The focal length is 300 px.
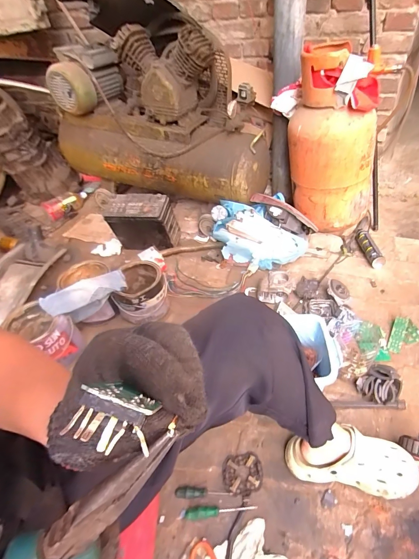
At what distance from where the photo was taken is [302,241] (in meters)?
1.134

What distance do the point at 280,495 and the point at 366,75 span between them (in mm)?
1153

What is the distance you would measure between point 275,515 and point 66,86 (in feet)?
5.002

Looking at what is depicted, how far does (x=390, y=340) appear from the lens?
32.51 inches

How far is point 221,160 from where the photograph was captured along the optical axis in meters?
1.179

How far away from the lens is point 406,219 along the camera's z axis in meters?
1.214

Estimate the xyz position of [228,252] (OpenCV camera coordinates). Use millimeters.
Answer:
(93, -99, 1150)

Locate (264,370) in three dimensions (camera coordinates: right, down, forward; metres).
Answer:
(0.077, 0.119, 0.380)

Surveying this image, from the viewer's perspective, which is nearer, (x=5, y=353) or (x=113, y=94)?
(x=5, y=353)

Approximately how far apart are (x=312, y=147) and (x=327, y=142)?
5.0 centimetres

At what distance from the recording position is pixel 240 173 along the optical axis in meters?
1.163

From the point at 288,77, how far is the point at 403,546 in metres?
1.418

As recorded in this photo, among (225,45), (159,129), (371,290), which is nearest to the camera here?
(371,290)

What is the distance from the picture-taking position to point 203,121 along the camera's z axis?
4.310ft

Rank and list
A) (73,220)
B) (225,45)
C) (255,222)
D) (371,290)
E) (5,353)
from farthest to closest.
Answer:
(73,220), (225,45), (255,222), (371,290), (5,353)

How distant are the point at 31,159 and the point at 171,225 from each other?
0.852 metres

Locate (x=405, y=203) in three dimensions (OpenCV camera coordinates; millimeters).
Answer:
(930, -351, 1292)

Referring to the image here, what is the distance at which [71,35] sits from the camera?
1.635 meters

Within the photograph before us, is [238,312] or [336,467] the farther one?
[336,467]

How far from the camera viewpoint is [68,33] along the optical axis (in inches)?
64.14

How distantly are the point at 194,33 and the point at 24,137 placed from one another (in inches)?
37.19

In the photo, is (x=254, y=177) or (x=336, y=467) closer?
(x=336, y=467)

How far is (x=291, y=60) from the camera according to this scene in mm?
1083
